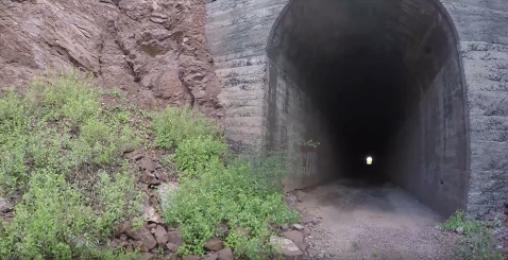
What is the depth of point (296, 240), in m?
4.52
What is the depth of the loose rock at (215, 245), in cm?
384.4
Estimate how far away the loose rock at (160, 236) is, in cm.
376.4
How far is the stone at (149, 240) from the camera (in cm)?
362.5
